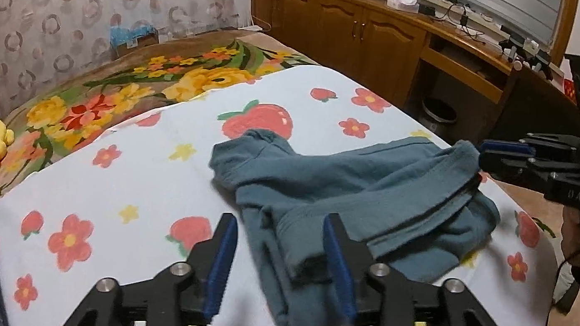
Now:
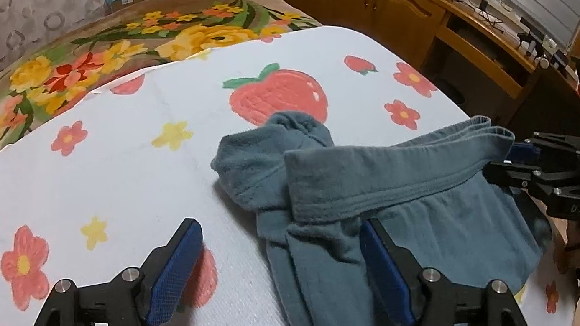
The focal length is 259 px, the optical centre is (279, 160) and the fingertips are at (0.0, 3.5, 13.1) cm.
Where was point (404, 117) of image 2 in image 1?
[355, 129]
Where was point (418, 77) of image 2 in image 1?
[374, 98]
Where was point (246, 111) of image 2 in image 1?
[233, 135]
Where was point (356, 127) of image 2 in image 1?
[313, 140]
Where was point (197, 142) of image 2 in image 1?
[199, 155]
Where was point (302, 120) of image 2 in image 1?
[266, 133]
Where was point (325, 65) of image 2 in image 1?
[294, 98]
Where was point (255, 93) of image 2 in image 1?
[240, 122]
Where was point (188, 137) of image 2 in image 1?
[194, 153]
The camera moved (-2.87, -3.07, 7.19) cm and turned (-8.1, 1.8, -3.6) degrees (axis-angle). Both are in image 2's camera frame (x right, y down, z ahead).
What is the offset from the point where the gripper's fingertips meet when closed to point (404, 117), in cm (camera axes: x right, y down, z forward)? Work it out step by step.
Match in image 1: (355, 129)
Lens distortion: too large to triangulate
Depth by eye ≈ 20.3 cm
Right of the camera ≈ 10.9 cm
Down from the camera ≈ -3.7 cm
Offset = (right, down, depth) − fingertips = (10.9, -3.7, 20.3) − (0.0, 3.5, 13.1) = (10.9, -7.2, 7.2) cm
Between the fingers? no
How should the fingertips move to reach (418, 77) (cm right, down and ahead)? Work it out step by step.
Match in image 1: (374, 98)
Lens distortion: too large to triangulate
Depth by eye ≈ 24.7 cm
Right of the camera ≈ 15.4 cm
Down from the camera ≈ -9.2 cm
Offset = (right, down, depth) − fingertips = (15.4, -9.2, 24.7) − (0.0, 3.5, 13.1) = (15.4, -12.7, 11.6) cm
Between the fingers? no
